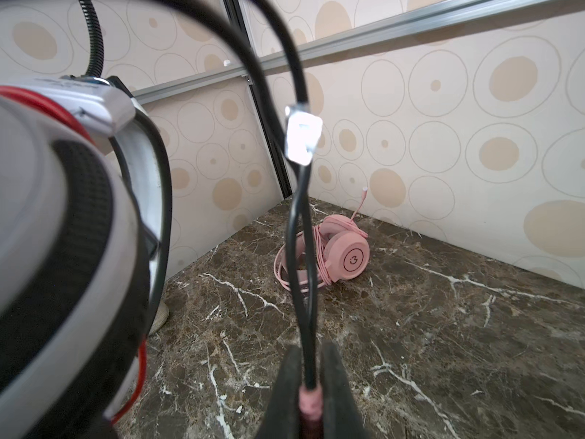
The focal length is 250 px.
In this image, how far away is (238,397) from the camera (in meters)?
0.422

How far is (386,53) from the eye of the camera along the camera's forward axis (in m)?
0.461

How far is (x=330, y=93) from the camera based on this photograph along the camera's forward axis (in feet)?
2.008

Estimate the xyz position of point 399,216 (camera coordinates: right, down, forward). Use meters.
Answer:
(0.287, -0.009, 0.631)

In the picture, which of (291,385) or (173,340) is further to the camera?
(173,340)

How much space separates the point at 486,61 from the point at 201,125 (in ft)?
2.262

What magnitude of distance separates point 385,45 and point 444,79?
0.420 feet

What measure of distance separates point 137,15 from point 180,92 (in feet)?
0.548

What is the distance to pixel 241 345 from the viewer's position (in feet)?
1.634

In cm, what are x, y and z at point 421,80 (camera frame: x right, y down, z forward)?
(24.1, -24.2, 43.6)

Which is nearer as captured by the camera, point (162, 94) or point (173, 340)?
point (173, 340)

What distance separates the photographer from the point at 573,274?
393mm

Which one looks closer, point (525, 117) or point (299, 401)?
point (299, 401)

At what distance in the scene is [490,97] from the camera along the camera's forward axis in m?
0.368

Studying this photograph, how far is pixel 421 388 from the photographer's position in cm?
35.1

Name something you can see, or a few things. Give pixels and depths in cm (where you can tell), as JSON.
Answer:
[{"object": "pink headset", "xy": [344, 254], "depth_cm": 49.9}, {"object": "black cable", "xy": [291, 242]}]

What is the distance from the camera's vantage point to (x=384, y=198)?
642 millimetres

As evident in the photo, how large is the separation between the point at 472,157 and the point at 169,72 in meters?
0.742
